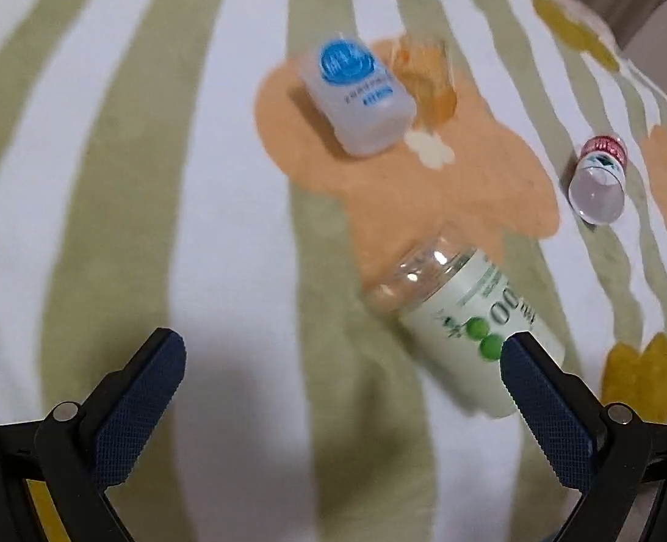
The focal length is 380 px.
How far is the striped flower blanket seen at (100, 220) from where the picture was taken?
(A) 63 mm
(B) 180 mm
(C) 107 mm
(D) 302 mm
B
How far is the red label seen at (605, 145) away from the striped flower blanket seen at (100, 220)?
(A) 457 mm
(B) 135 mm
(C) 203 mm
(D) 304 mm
A
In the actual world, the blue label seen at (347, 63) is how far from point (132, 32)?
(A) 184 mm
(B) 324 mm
A
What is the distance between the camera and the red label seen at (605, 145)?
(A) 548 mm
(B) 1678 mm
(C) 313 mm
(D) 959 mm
C
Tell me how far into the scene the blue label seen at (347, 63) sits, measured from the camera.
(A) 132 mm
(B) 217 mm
B
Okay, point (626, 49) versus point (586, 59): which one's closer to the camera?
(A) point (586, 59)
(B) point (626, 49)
A
